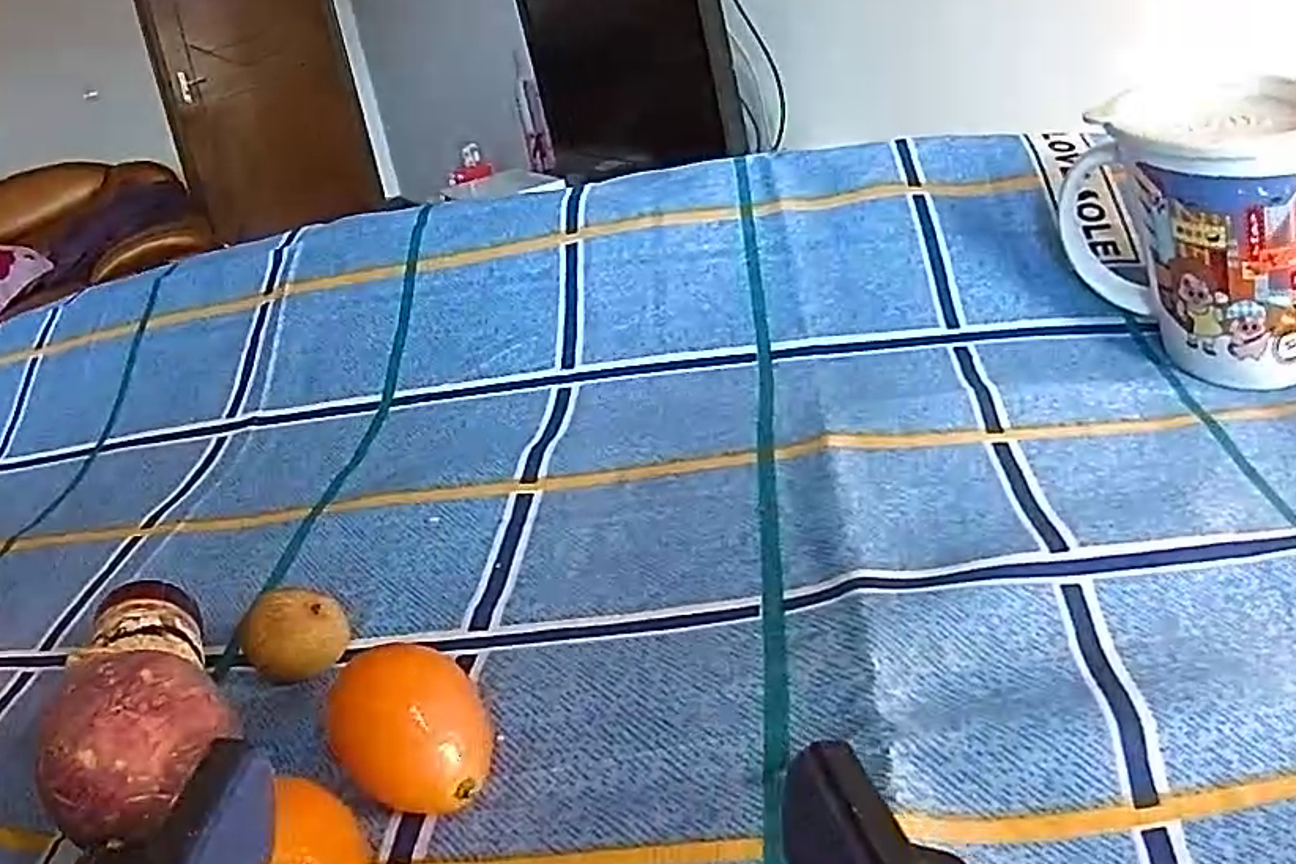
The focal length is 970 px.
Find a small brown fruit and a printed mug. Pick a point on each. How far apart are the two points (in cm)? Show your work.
Small brown fruit: at (297, 631), depth ~ 24.9 cm
Printed mug: at (1235, 189), depth ~ 23.4 cm
Difference in the image plane ~ 31.4 cm
Depth difference = 24.9 - 23.4 = 1.5 cm
Distance = sqrt(difference in the image plane**2 + depth difference**2) = sqrt(31.4**2 + 1.5**2) = 31.4 cm
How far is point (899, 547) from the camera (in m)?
0.240
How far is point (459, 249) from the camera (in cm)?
43.9
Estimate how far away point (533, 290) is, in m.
0.416
